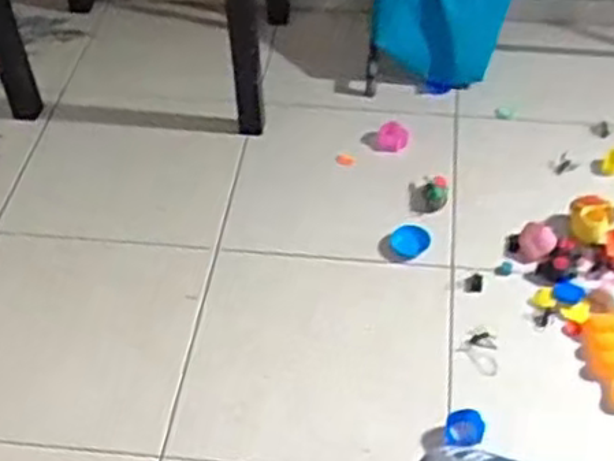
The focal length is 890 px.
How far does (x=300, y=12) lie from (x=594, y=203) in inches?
32.43

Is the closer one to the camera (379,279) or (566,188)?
(379,279)

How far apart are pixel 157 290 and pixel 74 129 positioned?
478 millimetres

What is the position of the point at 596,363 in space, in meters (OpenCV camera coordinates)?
(0.448, 0.205, 1.367)

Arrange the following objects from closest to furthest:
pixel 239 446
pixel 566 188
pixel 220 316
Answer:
pixel 239 446
pixel 220 316
pixel 566 188

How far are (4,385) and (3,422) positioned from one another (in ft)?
0.178

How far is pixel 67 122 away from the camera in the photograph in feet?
5.832

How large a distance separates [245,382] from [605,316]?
58.5 cm

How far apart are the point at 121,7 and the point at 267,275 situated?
0.927 m

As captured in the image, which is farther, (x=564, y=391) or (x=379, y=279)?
(x=379, y=279)

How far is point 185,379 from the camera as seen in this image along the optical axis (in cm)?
130.2

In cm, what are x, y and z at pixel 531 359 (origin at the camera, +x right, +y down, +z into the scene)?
(35.3, 20.2, 139.5)

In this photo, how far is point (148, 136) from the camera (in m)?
1.782

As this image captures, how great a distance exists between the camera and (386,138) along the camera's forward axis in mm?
1795

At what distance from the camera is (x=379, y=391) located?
131.8 centimetres

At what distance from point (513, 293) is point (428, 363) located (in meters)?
0.214

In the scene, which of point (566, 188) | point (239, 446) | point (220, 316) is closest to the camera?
point (239, 446)

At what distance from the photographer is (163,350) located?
140.8 cm

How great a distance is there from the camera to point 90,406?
4.526 feet

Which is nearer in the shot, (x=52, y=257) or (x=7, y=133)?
(x=52, y=257)

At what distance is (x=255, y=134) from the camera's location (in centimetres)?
176.7

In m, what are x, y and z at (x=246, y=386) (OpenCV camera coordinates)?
(-0.088, 0.228, 1.304)

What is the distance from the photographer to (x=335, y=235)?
5.947ft
